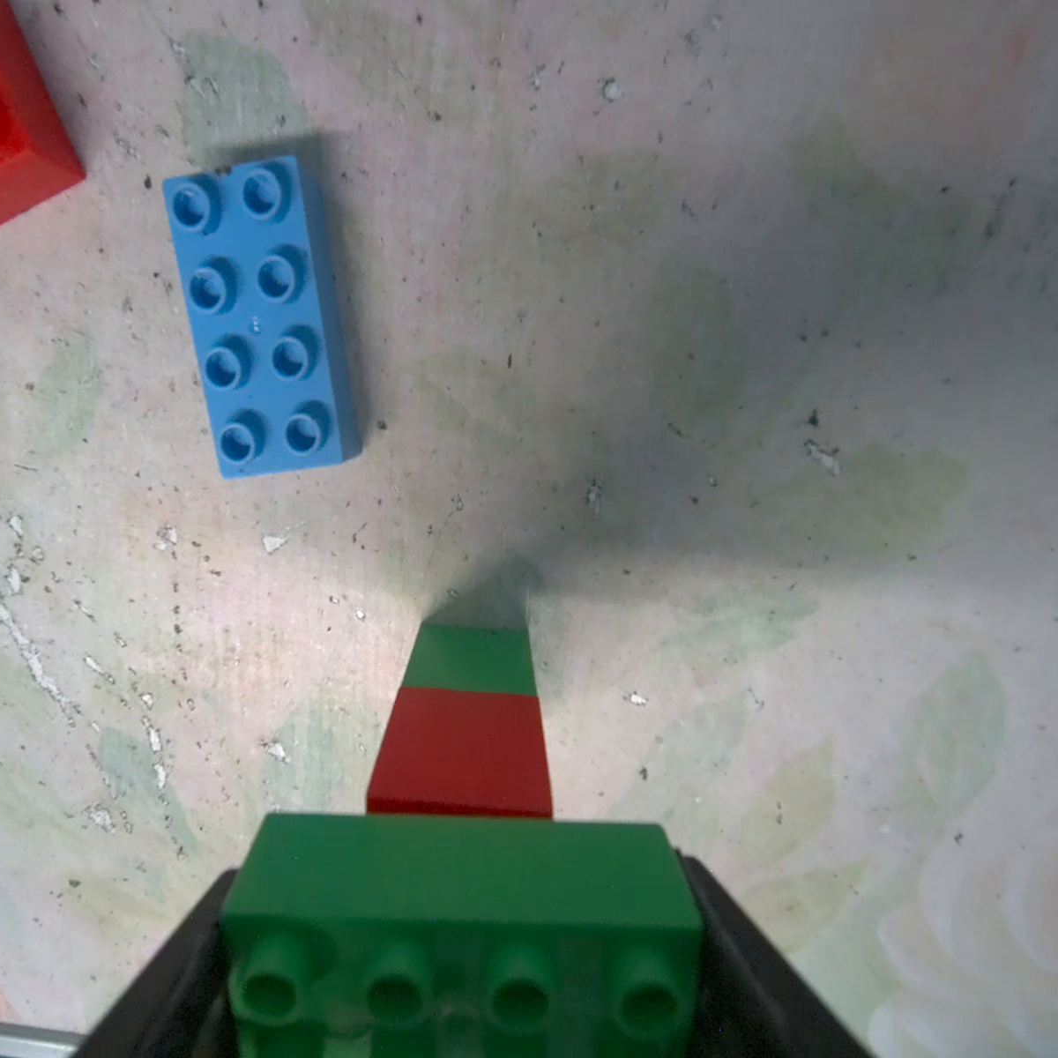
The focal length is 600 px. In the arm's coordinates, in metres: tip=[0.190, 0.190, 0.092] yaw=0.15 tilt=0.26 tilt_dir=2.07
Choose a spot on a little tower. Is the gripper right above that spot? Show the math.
Little tower: pixel (467, 733)
Where the gripper would land: (448, 885)
Error right in the picture ≈ 0.001 m
Error up in the picture ≈ 0.008 m
Picture right, in the arm's axes = (cos(yaw), sin(yaw)) = (cos(0.15), sin(0.15)) = (0.989, 0.149)
Picture up, in the arm's axes = (-sin(yaw), cos(yaw)) = (-0.149, 0.989)
Move = error right × picture right + error up × picture up = 0.001 × (0.989, 0.149) + 0.008 × (-0.149, 0.989) = (0.000, 0.008) m
Target = tip + move = (0.190, 0.190) + (0.000, 0.008) = (0.190, 0.198) m
Distance to move = √(0.000² + 0.008²) = 0.008 m
Lined up (within 0.02 m)? 0.008 < 0.02, so yes
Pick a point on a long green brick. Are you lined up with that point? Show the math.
Long green brick: pixel (460, 897)
Where the gripper would land: (448, 885)
Error right in the picture ≈ 0.003 m
Error up in the picture ≈ 0.013 m (measured in the arm's xy plane; from this camera angle, the point appears below the landing spot)
Picture right, in the arm's axes = (cos(yaw), sin(yaw)) = (cos(0.15), sin(0.15)) = (0.989, 0.149)
Picture up, in the arm's axes = (-sin(yaw), cos(yaw)) = (-0.149, 0.989)
Move = error right × picture right + error up × picture up = 0.003 × (0.989, 0.149) + 0.013 × (-0.149, 0.989) = (0.001, 0.013) m
Target = tip + move = (0.190, 0.190) + (0.001, 0.013) = (0.191, 0.203) m
Distance to move = √(0.001² + 0.013²) = 0.013 m
Lined up (within 0.02 m)? 0.013 < 0.02, so yes
